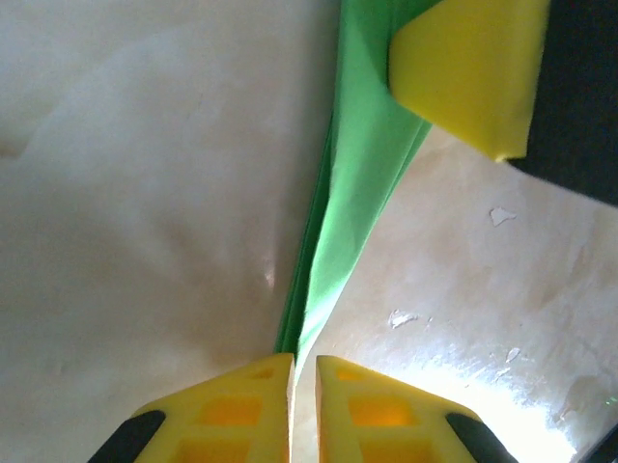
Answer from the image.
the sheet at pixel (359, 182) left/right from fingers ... 1.3 cm right.
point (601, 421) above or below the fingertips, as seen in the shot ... Below.
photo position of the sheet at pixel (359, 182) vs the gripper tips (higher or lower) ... Higher.
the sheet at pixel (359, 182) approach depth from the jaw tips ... 2.1 cm.
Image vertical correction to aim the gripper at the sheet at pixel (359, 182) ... Up.
